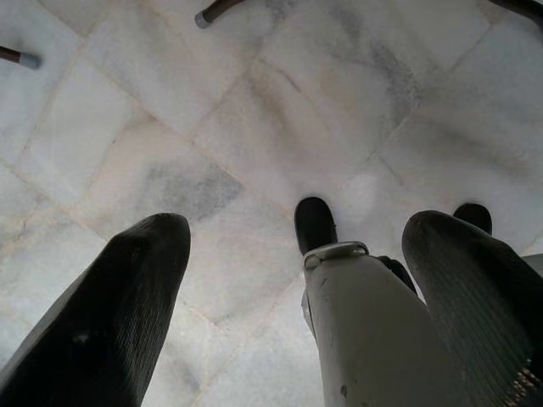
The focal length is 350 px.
How far does the camera sit from the spot at [32, 103]? 0.668m
Depth ordering question: the spot at [86, 281] in front of the spot at [425, 248] relative to the camera? Reply YES or NO. YES
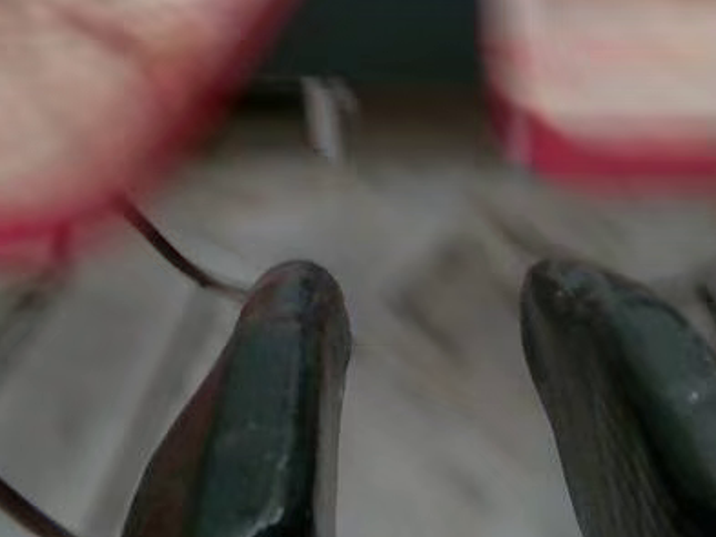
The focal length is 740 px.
How far does the camera sit from the spot at [609, 66]? 0.210m
Depth ordering question: the spot at [567, 268] in front of the spot at [658, 472] relative to the camera? Reply YES or NO. NO
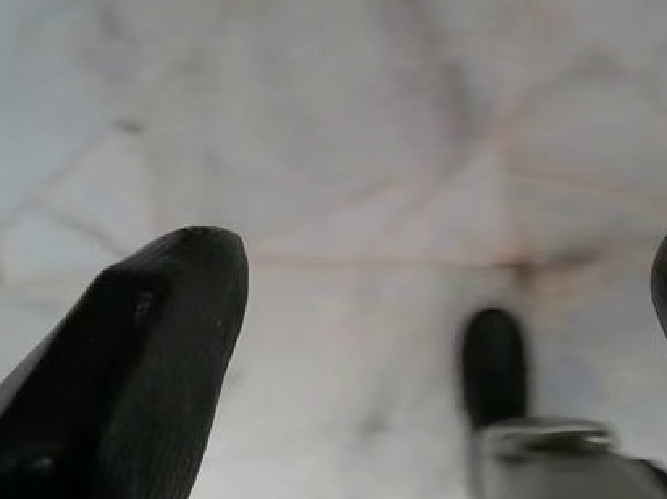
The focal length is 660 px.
How far does the camera sit from the spot at [364, 286]? 0.685m
Depth ordering question: the spot at [47, 205] in front of the spot at [362, 304] relative to the camera? Reply YES or NO. NO
